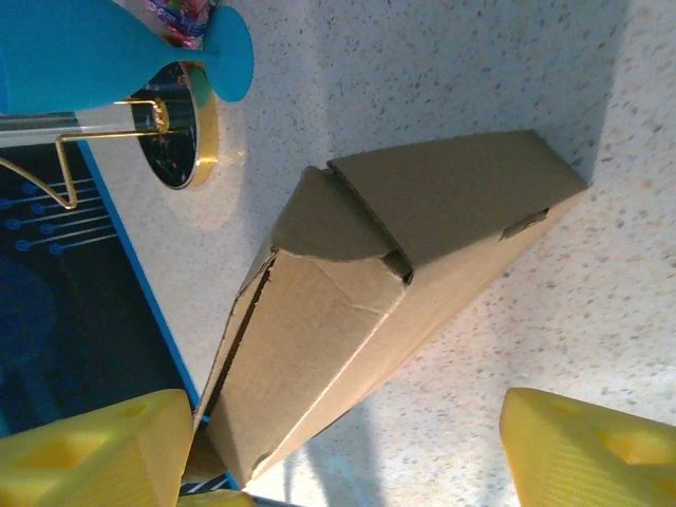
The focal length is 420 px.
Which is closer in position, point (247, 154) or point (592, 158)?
point (592, 158)

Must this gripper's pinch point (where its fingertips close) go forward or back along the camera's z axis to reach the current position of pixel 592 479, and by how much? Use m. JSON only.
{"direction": "back", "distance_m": 0.032}

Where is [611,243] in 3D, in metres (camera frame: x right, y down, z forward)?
(0.129, -0.007, 0.194)

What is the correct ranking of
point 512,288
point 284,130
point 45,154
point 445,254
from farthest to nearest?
point 45,154
point 284,130
point 512,288
point 445,254

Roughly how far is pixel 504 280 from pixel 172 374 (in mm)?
631

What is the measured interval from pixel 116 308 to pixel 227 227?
373 mm

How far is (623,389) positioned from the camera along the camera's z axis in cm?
20.8

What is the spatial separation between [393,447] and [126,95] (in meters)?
0.346

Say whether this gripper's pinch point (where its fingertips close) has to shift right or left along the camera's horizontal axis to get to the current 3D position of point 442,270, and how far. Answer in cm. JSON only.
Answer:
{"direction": "right", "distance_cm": 2.7}

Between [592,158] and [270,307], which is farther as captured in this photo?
[592,158]

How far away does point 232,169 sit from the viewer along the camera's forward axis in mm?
399

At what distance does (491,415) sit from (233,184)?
0.300 meters

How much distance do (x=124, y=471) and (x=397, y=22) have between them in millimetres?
251

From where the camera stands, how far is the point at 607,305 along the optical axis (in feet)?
0.663

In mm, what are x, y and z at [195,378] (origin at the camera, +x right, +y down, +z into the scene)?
(-221, 186, 634)

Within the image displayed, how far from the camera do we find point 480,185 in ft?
0.461

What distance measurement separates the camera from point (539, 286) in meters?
0.224

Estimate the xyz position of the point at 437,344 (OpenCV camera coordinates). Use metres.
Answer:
(0.068, 0.060, 0.284)

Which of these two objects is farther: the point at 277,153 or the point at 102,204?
the point at 102,204

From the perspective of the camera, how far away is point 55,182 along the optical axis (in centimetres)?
69.5

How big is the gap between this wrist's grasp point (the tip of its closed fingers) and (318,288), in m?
0.036

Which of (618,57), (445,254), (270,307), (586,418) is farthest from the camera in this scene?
(618,57)

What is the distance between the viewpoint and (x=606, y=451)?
0.063m

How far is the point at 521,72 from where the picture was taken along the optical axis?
200 mm

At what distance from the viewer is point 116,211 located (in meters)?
0.713

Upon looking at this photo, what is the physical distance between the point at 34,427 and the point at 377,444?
1.680ft

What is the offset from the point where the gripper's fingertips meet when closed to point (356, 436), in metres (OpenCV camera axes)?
(0.014, 0.132, 0.290)
